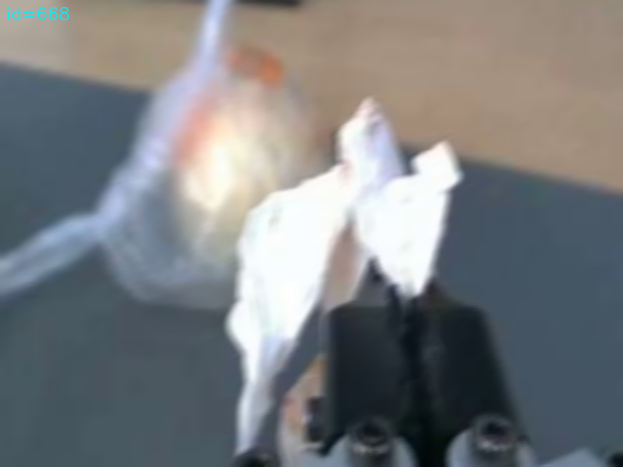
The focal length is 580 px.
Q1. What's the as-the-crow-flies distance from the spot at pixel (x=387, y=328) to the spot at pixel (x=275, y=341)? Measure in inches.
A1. 1.4 inches

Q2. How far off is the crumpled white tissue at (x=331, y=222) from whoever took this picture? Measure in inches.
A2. 5.5 inches

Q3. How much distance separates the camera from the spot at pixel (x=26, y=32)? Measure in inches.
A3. 18.3 inches

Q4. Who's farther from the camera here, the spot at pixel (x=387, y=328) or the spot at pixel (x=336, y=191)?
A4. the spot at pixel (x=336, y=191)

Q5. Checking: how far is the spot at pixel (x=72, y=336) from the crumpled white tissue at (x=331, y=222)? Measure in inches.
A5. 7.5 inches

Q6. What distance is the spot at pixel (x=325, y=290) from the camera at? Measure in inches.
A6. 5.6 inches

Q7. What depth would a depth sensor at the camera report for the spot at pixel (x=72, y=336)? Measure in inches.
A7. 11.1 inches

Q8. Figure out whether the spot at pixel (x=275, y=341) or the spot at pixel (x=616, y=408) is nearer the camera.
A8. the spot at pixel (x=275, y=341)

